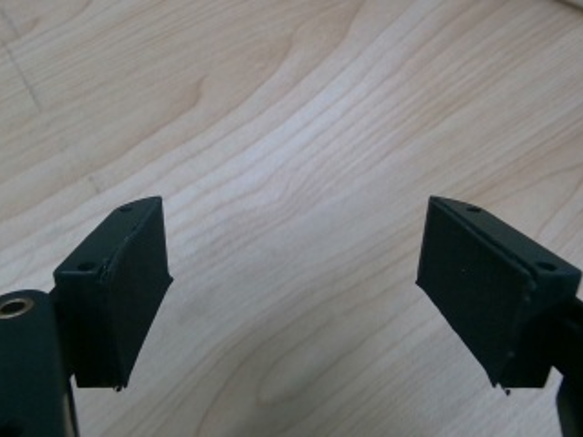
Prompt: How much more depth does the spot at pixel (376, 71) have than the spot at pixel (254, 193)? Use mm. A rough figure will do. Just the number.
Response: 29

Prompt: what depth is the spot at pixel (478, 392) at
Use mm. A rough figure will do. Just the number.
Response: 124

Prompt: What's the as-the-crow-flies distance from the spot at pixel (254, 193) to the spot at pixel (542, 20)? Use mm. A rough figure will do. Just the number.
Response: 165

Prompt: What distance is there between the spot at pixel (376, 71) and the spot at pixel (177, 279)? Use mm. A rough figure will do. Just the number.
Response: 127

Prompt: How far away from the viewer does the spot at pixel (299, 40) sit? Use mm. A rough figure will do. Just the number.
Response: 192

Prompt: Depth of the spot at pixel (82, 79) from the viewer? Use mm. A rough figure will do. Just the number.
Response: 182

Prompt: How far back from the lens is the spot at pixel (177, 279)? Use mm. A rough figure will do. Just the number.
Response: 138

